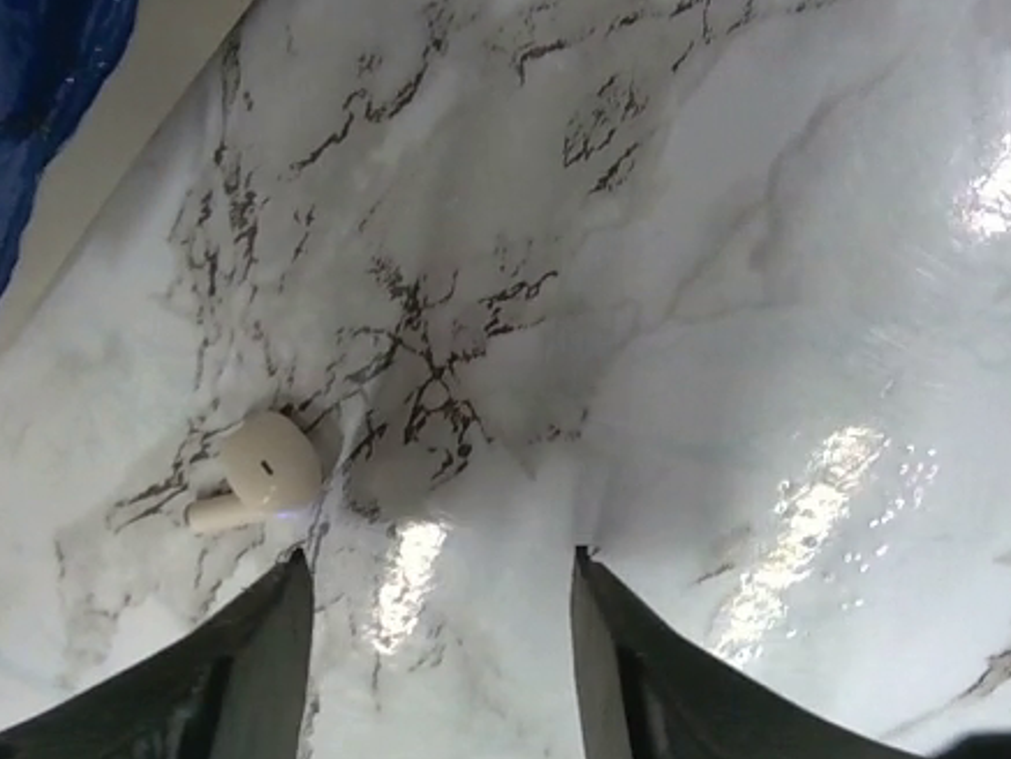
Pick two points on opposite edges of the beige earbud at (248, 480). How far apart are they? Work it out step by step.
Physical span ≈ 1.5 cm
Edges: (233, 434), (261, 519)
Apparent span = sqrt((261 - 233)^2 + (519 - 434)^2) = 89 px
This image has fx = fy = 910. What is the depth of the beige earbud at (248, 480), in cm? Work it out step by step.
Depth = focal length * physical span / apparent span = 910 * 1.5 / 89 = 15.3 cm
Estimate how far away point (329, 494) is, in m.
0.164
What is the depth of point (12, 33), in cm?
9.4
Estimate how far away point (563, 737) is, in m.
0.176
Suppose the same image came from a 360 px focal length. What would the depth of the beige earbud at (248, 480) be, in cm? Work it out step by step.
Depth = focal length * physical span / apparent span = 360 * 1.5 / 89 = 6.1 cm
